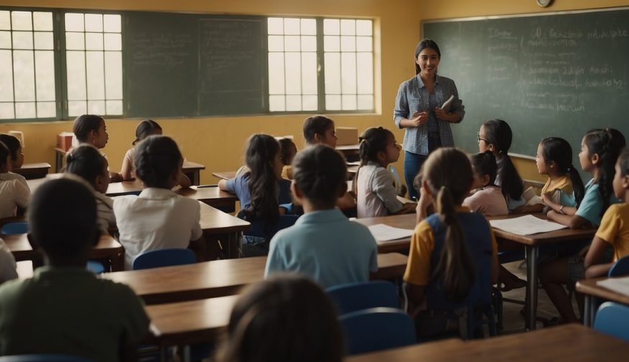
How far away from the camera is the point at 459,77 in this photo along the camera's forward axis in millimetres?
8107

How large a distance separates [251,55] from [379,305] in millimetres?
6161

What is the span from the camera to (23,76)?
285 inches

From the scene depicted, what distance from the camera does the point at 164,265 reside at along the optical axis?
2990 mm

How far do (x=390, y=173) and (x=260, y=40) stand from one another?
171 inches

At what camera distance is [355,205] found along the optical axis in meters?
4.55

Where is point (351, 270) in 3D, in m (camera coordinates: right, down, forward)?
(0.12, 0.29, 2.46)

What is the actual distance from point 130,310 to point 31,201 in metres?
0.39

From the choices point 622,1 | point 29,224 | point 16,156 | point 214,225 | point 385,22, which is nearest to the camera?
point 29,224

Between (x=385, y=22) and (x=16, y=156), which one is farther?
(x=385, y=22)

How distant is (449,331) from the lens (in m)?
2.84

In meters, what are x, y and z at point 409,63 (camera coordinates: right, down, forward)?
(1.13, -1.40, 8.94)

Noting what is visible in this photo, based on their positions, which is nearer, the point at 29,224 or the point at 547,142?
the point at 29,224

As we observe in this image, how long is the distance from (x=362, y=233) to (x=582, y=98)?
15.1ft

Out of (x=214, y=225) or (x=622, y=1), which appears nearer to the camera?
(x=214, y=225)

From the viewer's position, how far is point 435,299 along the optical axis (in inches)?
111

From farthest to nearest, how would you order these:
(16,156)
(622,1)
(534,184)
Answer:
(534,184) → (622,1) → (16,156)

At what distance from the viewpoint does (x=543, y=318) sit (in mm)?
4223

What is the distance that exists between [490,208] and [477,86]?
4.00 m

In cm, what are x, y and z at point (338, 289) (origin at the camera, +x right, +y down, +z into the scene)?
(7, 31, 219)

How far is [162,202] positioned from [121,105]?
466cm

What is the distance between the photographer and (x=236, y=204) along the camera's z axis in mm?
8220

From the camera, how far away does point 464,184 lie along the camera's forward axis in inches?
110
